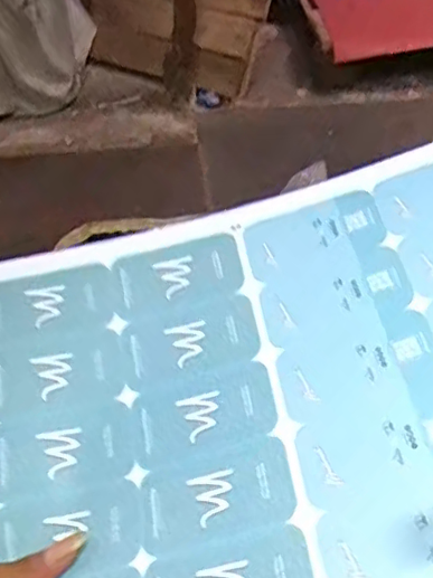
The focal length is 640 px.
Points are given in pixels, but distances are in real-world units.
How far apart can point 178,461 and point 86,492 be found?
63 mm

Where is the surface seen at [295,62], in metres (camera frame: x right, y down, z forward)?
(0.201, -0.573, 1.704)

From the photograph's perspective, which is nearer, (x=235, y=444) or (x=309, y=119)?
(x=235, y=444)

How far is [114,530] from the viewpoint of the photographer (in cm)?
37.5

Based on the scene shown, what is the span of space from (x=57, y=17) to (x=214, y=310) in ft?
4.49

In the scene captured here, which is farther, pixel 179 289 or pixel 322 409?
pixel 179 289

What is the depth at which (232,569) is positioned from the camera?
0.33 meters

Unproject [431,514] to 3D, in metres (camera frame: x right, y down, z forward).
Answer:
(0.107, 0.113, 0.315)

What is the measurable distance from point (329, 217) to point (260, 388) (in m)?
0.14

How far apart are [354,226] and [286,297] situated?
0.232 feet

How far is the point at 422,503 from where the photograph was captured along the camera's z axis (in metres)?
0.32

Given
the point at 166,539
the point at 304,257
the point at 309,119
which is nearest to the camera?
the point at 166,539

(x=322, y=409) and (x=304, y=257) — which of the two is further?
(x=304, y=257)

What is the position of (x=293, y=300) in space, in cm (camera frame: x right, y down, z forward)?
(5.1, 0.8, 43.1)

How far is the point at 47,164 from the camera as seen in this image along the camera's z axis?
1.49m

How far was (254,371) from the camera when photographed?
409 mm

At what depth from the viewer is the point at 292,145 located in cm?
175.0

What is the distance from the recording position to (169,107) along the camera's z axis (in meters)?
1.58

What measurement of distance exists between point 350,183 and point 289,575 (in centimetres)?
27.2

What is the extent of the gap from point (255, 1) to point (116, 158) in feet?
1.61

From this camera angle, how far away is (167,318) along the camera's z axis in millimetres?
451

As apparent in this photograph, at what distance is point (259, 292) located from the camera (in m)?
0.44

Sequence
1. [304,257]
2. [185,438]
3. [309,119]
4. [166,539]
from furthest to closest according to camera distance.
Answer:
[309,119], [304,257], [185,438], [166,539]
